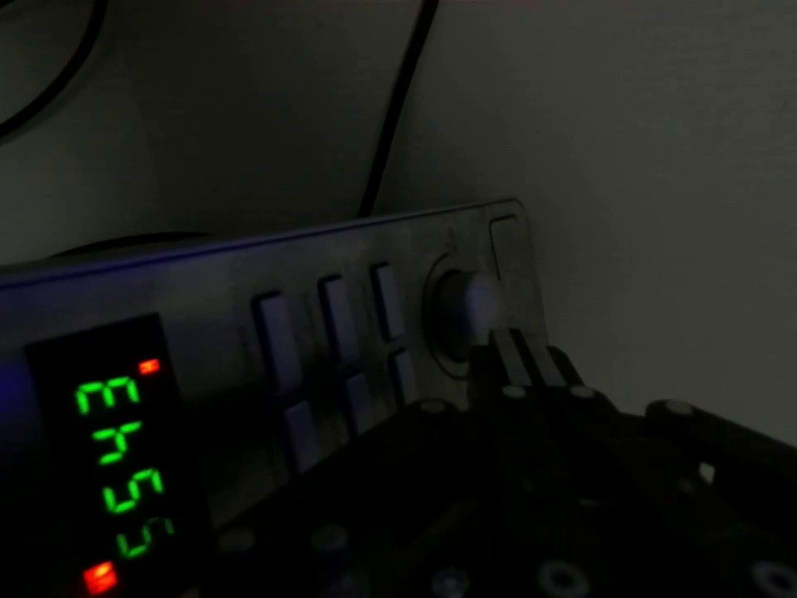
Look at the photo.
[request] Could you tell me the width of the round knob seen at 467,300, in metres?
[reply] 0.025
